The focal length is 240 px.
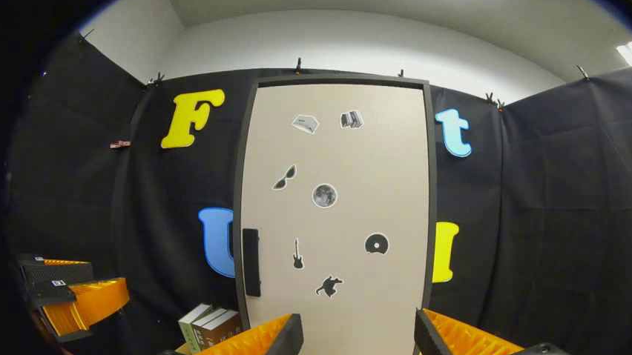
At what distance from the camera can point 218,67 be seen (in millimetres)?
1031

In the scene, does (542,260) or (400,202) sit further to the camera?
(542,260)

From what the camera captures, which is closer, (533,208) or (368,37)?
(533,208)

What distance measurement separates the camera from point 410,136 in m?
0.421

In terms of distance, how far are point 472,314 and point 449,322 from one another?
110.1cm

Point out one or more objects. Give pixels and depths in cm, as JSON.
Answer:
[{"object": "handle", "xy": [251, 261], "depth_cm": 40.0}, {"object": "cabinet door", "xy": [337, 230], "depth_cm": 40.0}]

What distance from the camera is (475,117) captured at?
923mm

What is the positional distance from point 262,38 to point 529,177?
1.528 m

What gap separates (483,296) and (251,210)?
1.078 meters

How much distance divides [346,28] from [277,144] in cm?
121.2

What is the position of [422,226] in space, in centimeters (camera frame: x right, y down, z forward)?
(18.6, 9.5, 38.1)

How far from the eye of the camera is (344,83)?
468 millimetres

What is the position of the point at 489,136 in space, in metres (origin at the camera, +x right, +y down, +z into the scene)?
(0.790, -0.248, 0.895)

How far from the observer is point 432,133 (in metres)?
0.417

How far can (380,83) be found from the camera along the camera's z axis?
457mm

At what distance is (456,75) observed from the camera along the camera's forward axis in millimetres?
1068

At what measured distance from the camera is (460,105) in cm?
94.0

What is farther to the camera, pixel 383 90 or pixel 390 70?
pixel 390 70
